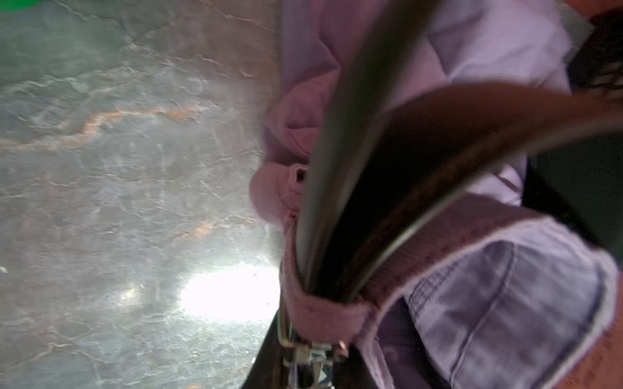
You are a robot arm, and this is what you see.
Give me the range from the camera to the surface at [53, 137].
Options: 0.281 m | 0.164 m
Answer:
0.164 m
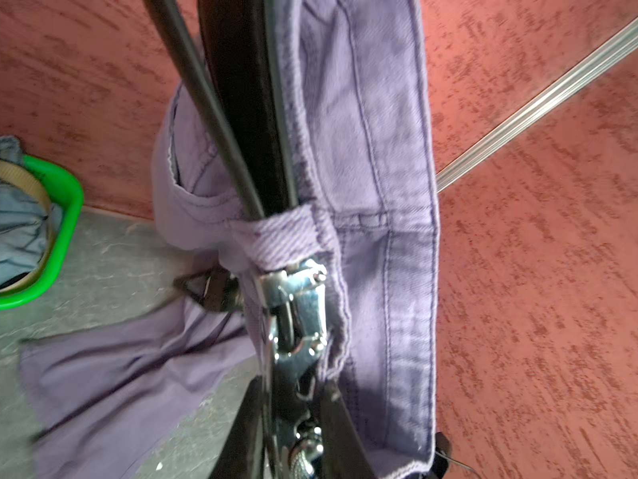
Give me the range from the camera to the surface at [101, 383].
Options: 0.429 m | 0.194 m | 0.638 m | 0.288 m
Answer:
0.429 m
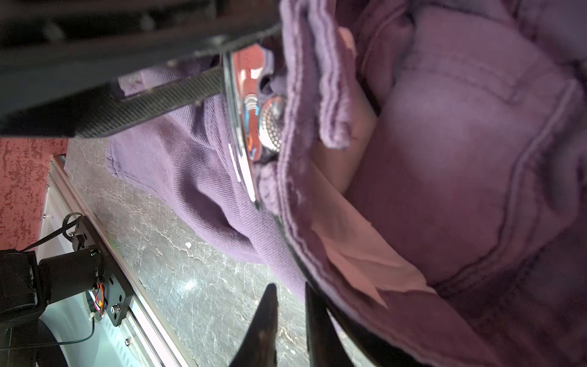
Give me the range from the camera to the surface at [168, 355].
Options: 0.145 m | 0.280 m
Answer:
0.280 m
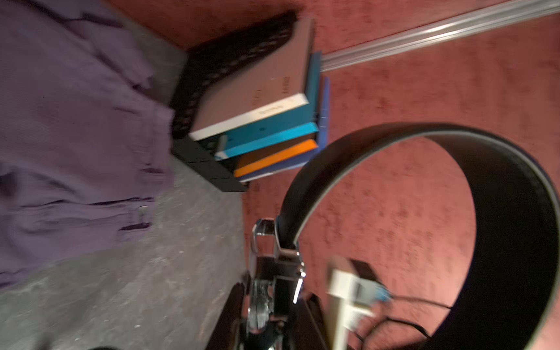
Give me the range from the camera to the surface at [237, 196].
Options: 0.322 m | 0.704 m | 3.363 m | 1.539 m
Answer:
0.704 m
